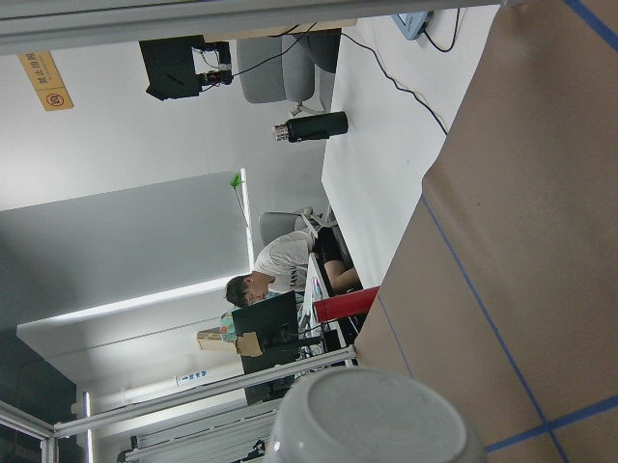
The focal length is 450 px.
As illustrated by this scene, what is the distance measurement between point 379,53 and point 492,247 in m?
0.642

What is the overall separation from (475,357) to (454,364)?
0.287 feet

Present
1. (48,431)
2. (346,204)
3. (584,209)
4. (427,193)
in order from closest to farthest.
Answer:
(584,209) → (427,193) → (48,431) → (346,204)

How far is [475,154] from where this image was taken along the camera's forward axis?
61.5cm

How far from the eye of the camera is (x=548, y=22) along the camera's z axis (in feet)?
1.477

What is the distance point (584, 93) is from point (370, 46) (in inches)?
30.13

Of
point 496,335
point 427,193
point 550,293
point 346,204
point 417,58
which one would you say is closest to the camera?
point 550,293

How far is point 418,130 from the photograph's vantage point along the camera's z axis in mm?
967

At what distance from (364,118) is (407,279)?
1.744 ft

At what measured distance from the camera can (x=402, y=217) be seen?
3.739 ft

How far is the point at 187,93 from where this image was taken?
3.932 feet

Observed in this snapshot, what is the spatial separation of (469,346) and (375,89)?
0.689 metres

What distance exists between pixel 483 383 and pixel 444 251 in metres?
0.220

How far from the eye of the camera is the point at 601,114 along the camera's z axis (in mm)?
415

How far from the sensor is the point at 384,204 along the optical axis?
122.8 centimetres

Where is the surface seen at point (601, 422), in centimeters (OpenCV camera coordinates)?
(32.3, 21.5, 49.3)

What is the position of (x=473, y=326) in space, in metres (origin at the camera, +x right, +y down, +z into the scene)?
(0.260, 0.154, 0.712)

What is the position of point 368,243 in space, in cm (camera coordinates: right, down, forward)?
(18.5, 4.3, 142.0)

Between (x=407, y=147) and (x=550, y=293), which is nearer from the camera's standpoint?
(x=550, y=293)

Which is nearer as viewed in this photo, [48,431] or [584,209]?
[584,209]

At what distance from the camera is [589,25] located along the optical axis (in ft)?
1.333

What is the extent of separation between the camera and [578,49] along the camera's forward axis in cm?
42.3

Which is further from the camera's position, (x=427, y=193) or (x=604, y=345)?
(x=427, y=193)
